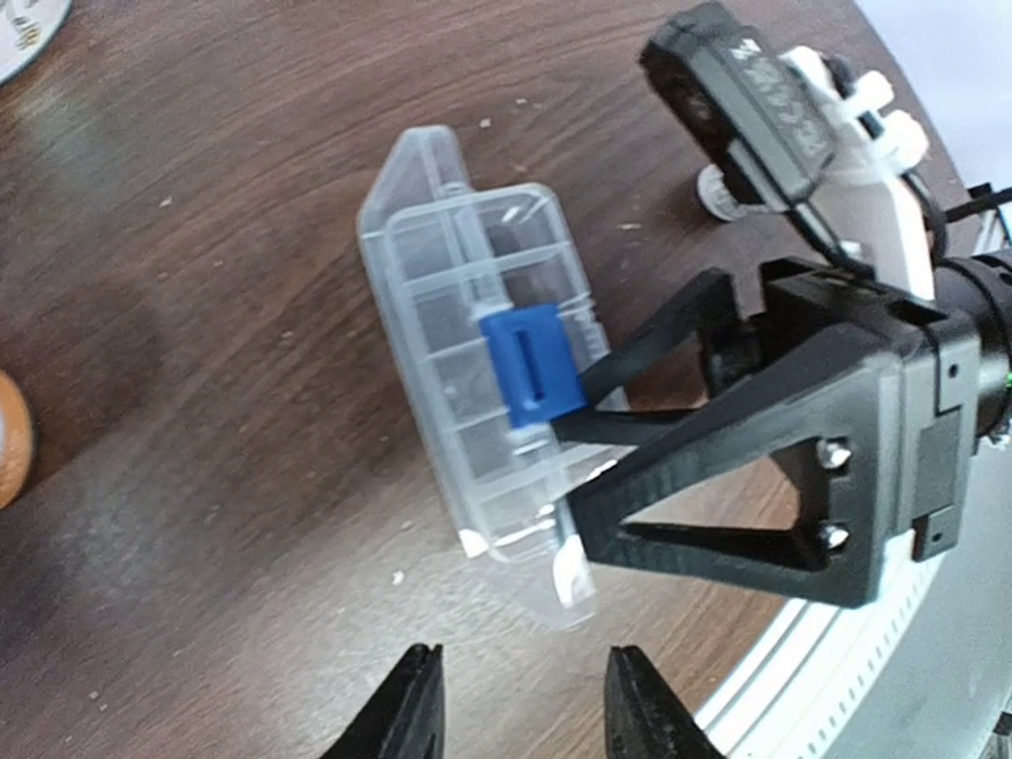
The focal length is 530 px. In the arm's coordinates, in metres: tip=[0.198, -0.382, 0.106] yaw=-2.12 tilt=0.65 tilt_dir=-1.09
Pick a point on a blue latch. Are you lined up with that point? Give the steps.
Blue latch: pixel (528, 347)
Where the gripper would land if lowered straight down: (429, 573)
Offset right in the image ≈ 0.027 m
Offset up in the image ≈ 0.077 m
Image right, in the arm's axes = (cos(yaw), sin(yaw)) = (cos(-2.12), sin(-2.12)) = (-0.522, -0.853)
Image up, in the arm's axes = (-sin(yaw), cos(yaw)) = (0.853, -0.522)
Move = offset right · image right + offset up · image up = 0.027 · (-0.522, -0.853) + 0.077 · (0.853, -0.522) = (0.052, -0.063) m
Target = tip + move = (0.198, -0.382) + (0.052, -0.063) = (0.250, -0.445) m
Distance to move = √(0.052² + (-0.063)²) = 0.082 m
Lined up (within 0.02 m)? 0.082 ≥ 0.02, so no
